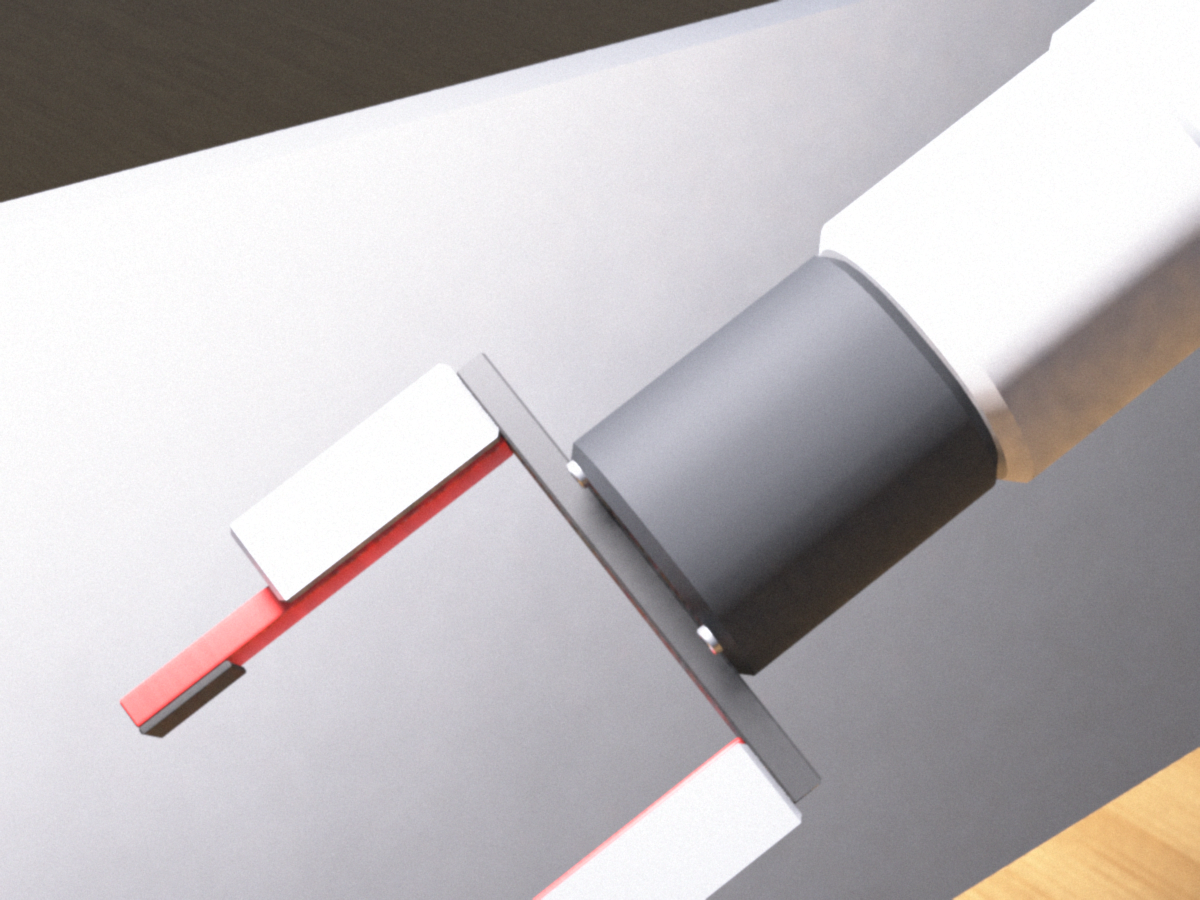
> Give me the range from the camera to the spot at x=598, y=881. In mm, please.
336
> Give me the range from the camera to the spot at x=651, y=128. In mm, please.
733
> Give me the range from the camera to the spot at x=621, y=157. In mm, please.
729
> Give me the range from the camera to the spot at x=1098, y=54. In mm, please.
347
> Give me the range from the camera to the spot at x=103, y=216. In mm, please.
609
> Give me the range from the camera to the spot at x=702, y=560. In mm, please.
332
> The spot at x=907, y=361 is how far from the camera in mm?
335
